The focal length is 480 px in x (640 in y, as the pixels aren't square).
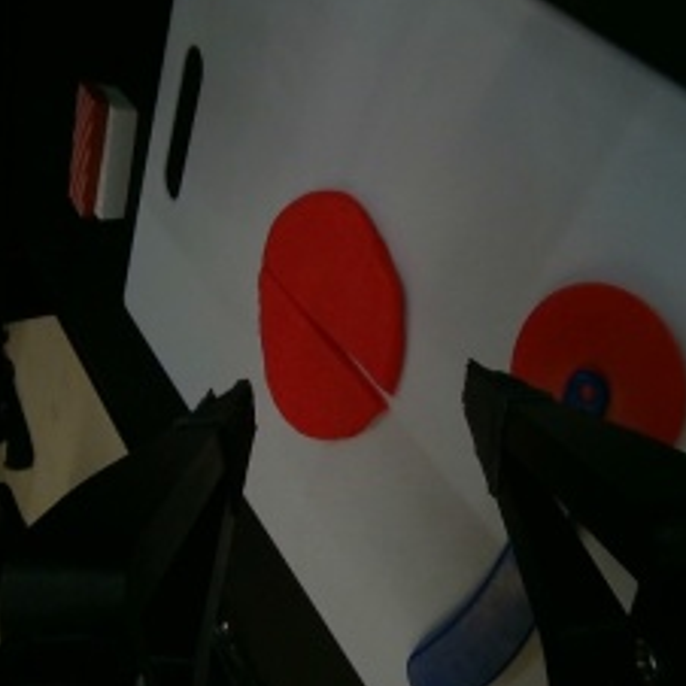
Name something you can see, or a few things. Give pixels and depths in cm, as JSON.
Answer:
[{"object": "blue handle", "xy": [478, 635], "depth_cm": 23.8}, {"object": "round red blob", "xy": [605, 362], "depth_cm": 18.8}]

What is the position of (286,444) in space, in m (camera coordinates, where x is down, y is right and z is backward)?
(0.049, -0.036, -0.309)

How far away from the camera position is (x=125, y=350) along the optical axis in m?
0.422

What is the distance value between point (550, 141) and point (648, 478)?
0.137 meters

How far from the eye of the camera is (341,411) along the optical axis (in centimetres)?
27.5

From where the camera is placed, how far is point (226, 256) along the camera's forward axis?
0.321 m

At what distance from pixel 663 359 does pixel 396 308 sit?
0.115m

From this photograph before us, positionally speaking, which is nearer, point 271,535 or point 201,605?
point 201,605

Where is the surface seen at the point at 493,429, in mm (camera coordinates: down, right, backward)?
(17, 40, -128)

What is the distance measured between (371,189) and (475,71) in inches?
2.57

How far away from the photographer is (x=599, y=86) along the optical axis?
17.8 cm

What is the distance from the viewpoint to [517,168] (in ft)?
0.655

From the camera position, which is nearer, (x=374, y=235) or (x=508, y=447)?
(x=508, y=447)

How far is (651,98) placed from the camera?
16.8cm

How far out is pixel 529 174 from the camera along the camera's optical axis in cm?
19.7

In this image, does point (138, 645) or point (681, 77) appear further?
point (681, 77)

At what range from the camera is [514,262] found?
0.206 metres

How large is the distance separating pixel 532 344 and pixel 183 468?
160 mm
